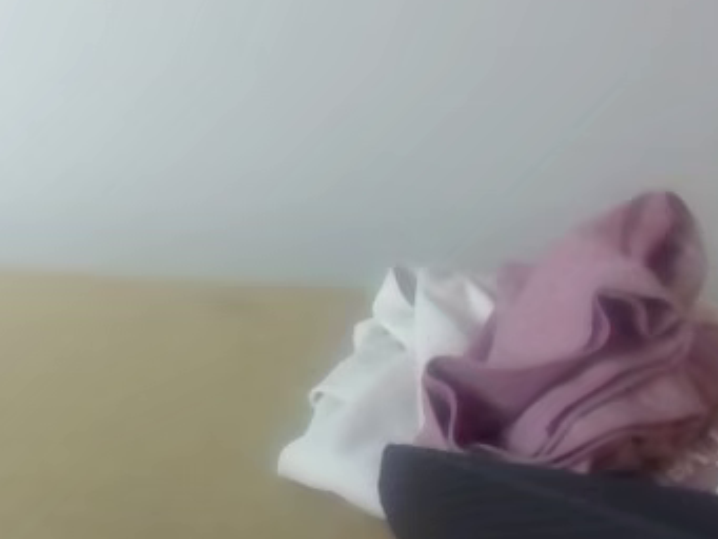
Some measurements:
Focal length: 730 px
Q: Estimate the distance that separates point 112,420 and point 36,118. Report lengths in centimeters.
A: They're about 38.3 centimeters apart.
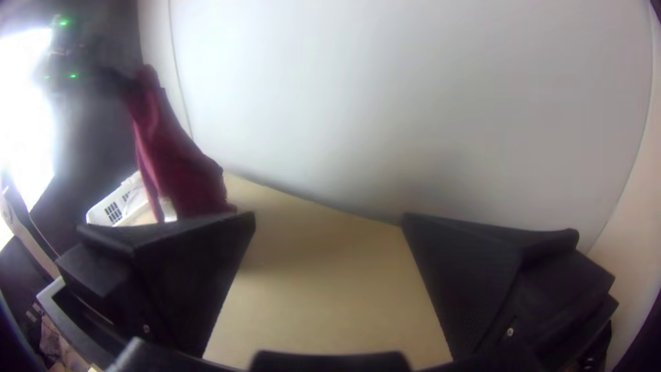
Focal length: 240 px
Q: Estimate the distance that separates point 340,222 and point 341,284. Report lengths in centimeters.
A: They're about 18.9 centimeters apart.
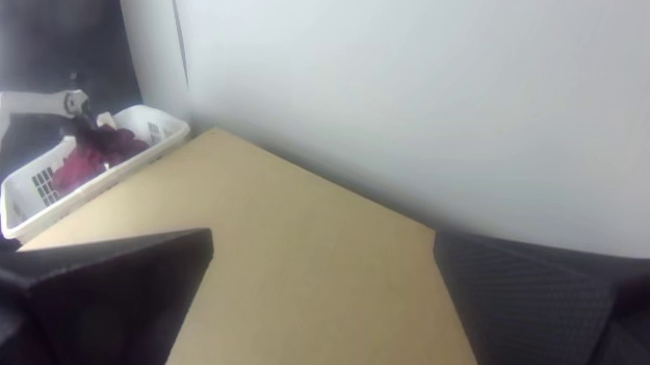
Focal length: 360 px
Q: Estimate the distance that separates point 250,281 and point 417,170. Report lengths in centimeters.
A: They're about 39.3 centimeters apart.
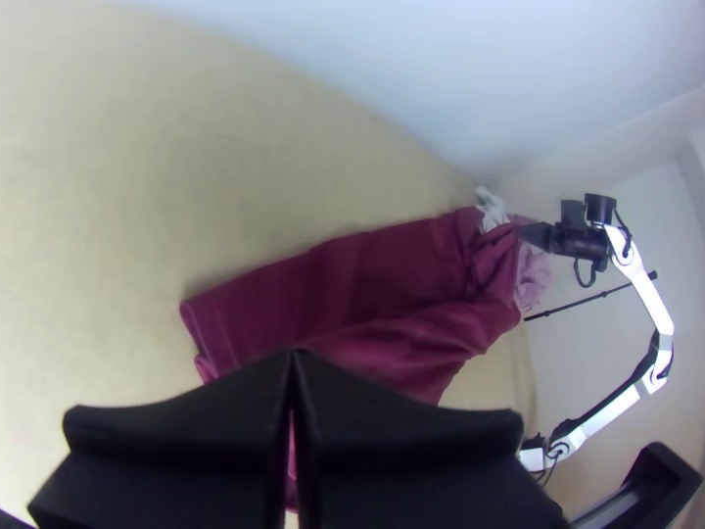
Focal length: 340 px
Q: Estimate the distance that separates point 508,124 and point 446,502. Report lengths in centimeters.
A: They're about 98.5 centimeters apart.
